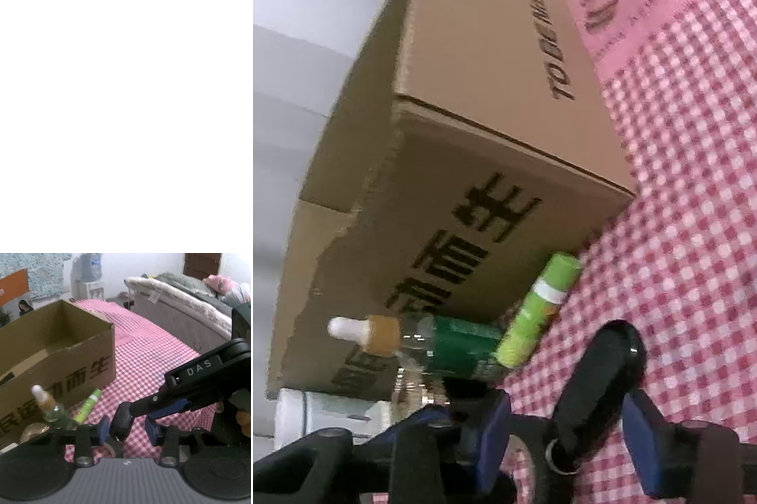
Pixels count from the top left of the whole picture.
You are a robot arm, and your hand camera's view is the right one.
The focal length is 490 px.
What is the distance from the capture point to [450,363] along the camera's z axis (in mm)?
255

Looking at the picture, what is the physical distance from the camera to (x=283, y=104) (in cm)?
152.5

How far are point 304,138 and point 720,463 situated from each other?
166.4 centimetres

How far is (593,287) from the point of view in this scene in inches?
8.92

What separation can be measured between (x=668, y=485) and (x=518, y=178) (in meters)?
0.142

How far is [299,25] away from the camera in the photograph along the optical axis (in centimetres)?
145.3

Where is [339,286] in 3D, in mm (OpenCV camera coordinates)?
(-86, 17, 245)

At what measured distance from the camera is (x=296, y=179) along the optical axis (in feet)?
4.770

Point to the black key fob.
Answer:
(601, 395)

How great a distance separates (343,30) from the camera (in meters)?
1.541

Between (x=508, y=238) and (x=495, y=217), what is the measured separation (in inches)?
0.64

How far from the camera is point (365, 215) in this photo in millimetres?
206

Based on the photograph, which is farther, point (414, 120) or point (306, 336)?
point (306, 336)

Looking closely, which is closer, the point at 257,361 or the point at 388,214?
the point at 388,214

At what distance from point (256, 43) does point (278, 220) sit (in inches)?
23.91

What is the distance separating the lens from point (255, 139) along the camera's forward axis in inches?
55.88

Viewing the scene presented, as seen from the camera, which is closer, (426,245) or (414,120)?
(414,120)

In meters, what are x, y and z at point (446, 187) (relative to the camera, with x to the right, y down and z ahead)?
(-0.024, -0.026, 0.200)
